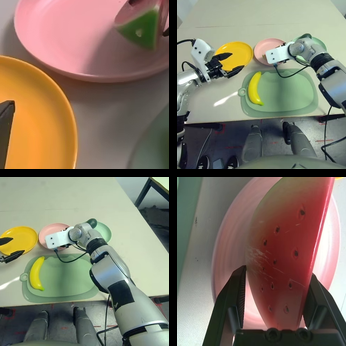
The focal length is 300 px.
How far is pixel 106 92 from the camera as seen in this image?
272 millimetres

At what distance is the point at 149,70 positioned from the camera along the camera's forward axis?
0.255 meters

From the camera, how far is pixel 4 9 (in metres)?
0.366

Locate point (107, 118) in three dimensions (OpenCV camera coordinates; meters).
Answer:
(0.020, 0.029, 0.256)

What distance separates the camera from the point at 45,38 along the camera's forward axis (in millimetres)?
317

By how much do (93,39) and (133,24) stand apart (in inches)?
2.73

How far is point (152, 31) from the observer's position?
0.800 ft

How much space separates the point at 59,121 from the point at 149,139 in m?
0.075

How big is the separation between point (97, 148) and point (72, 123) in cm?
2.8

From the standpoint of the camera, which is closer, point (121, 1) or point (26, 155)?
point (26, 155)

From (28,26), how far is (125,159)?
18.0cm

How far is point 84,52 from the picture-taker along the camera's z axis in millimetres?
299

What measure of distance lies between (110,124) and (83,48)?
90 mm

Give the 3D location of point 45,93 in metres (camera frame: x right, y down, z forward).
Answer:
(-0.035, 0.009, 0.268)

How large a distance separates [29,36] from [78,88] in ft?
0.273

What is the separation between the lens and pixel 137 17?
0.795 feet

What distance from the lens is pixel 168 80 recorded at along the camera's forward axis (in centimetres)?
27.3

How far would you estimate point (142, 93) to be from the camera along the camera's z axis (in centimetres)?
26.7

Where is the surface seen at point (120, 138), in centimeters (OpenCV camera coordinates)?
(3.0, 4.4, 24.3)
